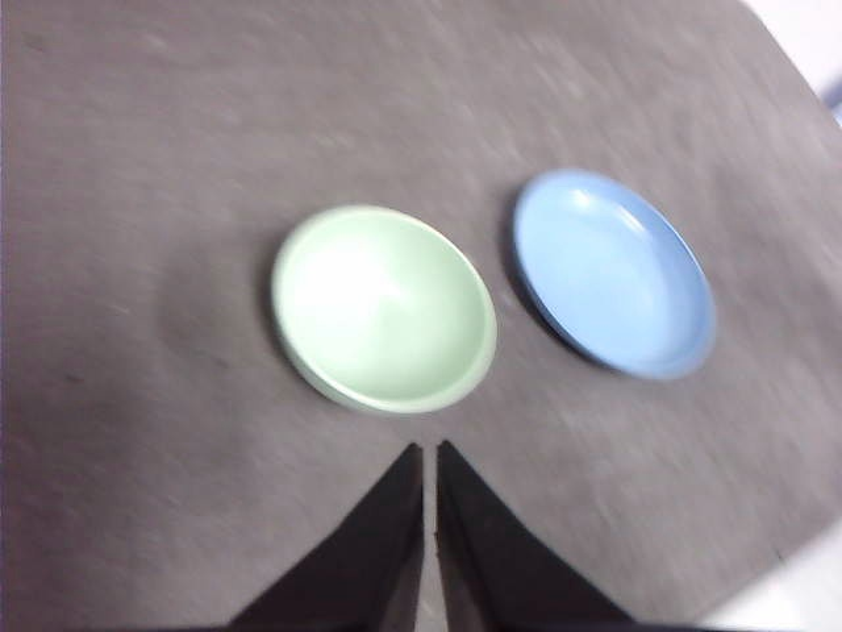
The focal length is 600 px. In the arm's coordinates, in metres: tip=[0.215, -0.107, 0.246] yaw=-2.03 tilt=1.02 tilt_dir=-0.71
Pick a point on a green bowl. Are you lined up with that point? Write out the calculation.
Green bowl: at (383, 307)
Spot straight below the gripper: (262, 623)
Offset right in the picture ≈ 0.046 m
Offset up in the picture ≈ 0.189 m
Picture right, in the arm's axes = (cos(yaw), sin(yaw)) = (cos(-2.03), sin(-2.03)) = (-0.443, -0.896)
Picture up, in the arm's axes = (-sin(yaw), cos(yaw)) = (0.896, -0.443)
Move = offset right × picture right + offset up × picture up = 0.046 × (-0.443, -0.896) + 0.189 × (0.896, -0.443) = (0.149, -0.125) m
Target = tip + move = (0.215, -0.107) + (0.149, -0.125) = (0.364, -0.232) m
Distance to move = √(0.149² + (-0.125)²) = 0.194 m
Lined up (within 0.02 m)? 0.194 ≥ 0.02, so no
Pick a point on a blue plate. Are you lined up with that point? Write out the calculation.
Blue plate: at (615, 273)
Spot straight below the gripper: (262, 623)
Offset right in the picture ≈ 0.261 m
Offset up in the picture ≈ 0.292 m
Picture right, in the arm's axes = (cos(yaw), sin(yaw)) = (cos(-2.03), sin(-2.03)) = (-0.443, -0.896)
Picture up, in the arm's axes = (-sin(yaw), cos(yaw)) = (0.896, -0.443)
Move = offset right × picture right + offset up × picture up = 0.261 × (-0.443, -0.896) + 0.292 × (0.896, -0.443) = (0.146, -0.363) m
Target = tip + move = (0.215, -0.107) + (0.146, -0.363) = (0.361, -0.470) m
Distance to move = √(0.146² + (-0.363)²) = 0.391 m
Lined up (within 0.02 m)? 0.391 ≥ 0.02, so no
